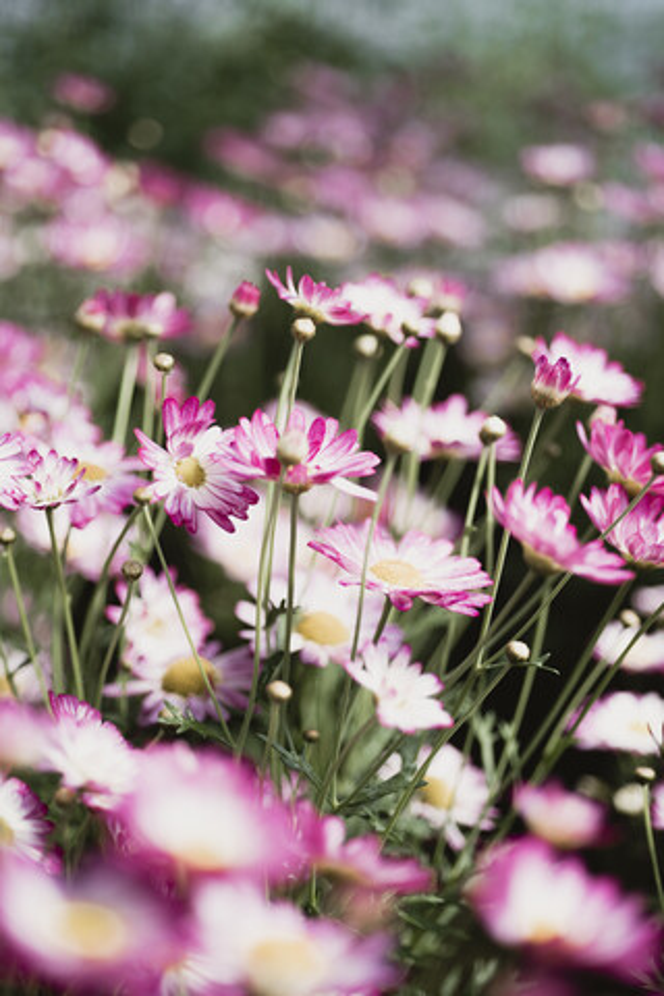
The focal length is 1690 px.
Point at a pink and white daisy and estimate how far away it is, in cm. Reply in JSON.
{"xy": [407, 567], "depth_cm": 50.0}
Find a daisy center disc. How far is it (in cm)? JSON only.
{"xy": [92, 930], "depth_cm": 35.4}
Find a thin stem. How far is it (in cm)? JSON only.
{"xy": [65, 609], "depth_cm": 49.0}
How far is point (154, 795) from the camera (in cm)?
36.6
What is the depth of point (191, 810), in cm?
37.0
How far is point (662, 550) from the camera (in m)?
0.471
